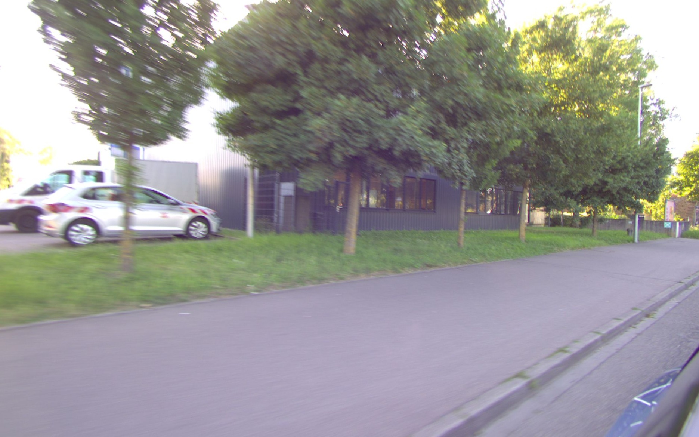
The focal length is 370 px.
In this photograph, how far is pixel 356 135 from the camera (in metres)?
6.33

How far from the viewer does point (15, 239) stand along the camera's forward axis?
9347mm

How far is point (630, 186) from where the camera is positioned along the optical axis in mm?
19006

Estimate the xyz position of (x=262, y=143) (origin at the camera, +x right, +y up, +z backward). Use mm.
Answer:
(-1538, 1278, -6529)

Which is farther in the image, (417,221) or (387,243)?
(417,221)

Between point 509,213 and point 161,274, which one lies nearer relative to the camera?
point 161,274

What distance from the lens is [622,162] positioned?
1859 cm

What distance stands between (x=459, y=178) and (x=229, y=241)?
20.4 feet

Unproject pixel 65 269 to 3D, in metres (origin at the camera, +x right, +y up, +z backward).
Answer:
(-4.22, -0.73, -5.51)

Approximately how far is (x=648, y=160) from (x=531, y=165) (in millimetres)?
8619

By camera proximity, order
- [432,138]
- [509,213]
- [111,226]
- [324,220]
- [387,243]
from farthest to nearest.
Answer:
[509,213] → [324,220] → [387,243] → [111,226] → [432,138]

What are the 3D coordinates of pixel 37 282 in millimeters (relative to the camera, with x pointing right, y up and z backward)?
(-4218, -830, -5009)

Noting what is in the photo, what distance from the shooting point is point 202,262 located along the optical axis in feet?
21.6

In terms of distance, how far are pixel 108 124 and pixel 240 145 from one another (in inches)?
83.6

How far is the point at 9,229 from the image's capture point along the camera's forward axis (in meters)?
12.2

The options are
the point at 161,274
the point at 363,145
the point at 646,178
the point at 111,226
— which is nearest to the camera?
the point at 161,274

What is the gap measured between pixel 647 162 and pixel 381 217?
13.3 meters

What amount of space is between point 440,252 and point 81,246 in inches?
328

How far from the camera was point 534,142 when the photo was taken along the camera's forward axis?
1255cm

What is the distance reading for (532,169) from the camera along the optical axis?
13.9 meters

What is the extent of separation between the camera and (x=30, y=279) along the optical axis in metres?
4.92

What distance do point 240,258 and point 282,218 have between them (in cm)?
496

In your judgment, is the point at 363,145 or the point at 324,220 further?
the point at 324,220
